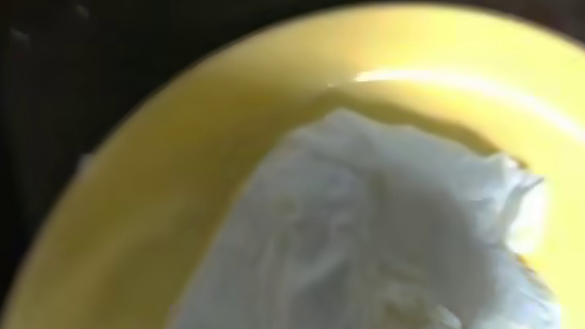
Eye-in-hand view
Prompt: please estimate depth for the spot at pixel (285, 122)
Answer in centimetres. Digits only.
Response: 13.9

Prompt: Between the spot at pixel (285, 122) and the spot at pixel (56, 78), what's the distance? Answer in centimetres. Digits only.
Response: 6.2

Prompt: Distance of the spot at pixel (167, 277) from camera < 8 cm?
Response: No.

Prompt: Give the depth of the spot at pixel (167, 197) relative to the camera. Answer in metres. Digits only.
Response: 0.130

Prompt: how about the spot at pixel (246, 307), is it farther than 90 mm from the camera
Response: Yes.

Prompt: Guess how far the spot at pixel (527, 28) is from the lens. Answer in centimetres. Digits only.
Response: 13.1

